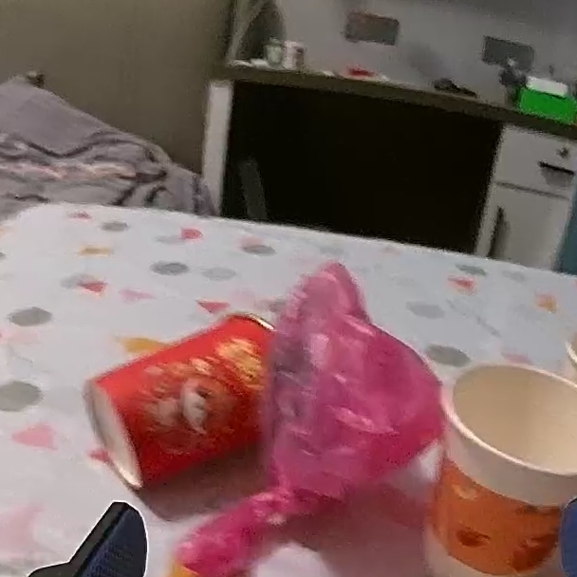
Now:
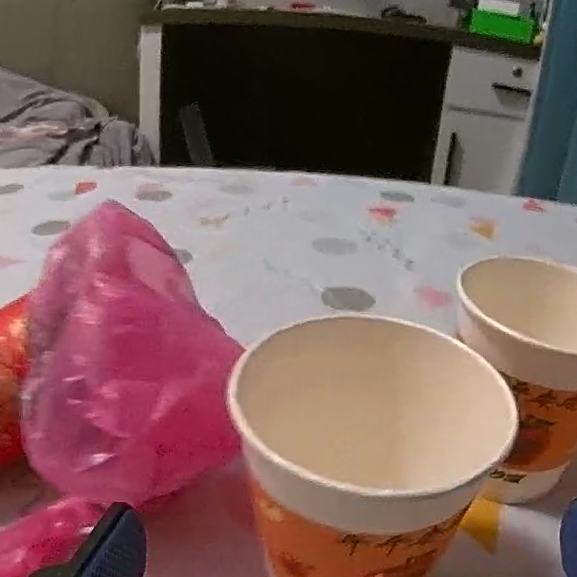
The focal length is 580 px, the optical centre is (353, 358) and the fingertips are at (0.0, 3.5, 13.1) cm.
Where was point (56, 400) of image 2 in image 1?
[319, 406]
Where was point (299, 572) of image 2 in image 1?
[474, 542]
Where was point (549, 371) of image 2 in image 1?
out of view
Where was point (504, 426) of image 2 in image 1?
out of view
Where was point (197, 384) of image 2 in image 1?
[424, 403]
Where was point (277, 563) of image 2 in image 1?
[453, 537]
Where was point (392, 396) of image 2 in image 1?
[527, 422]
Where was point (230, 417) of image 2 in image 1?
[448, 426]
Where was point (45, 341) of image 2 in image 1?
[289, 363]
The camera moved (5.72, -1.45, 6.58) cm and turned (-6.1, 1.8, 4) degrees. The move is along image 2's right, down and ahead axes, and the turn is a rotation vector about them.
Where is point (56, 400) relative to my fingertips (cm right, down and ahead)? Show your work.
In image 1: (319, 406)
Lens distortion: too large to triangulate
Depth ≈ 13.6 cm
Right of the camera ≈ -7.7 cm
Down from the camera ≈ 1.1 cm
Offset = (right, down, depth) - fingertips = (-7.7, 1.1, 13.6) - (0.0, 3.5, 13.1) = (-7.7, -2.4, 0.5) cm
Between the fingers? no
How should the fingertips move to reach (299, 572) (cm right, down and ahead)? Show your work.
In image 1: (474, 542)
Lens distortion: too large to triangulate
Depth ≈ 15.1 cm
Right of the camera ≈ -1.5 cm
Down from the camera ≈ 5.9 cm
Offset = (right, down, depth) - fingertips = (-1.5, 5.9, 15.1) - (0.0, 3.5, 13.1) = (-1.5, 2.4, 2.0) cm
Between the fingers? no
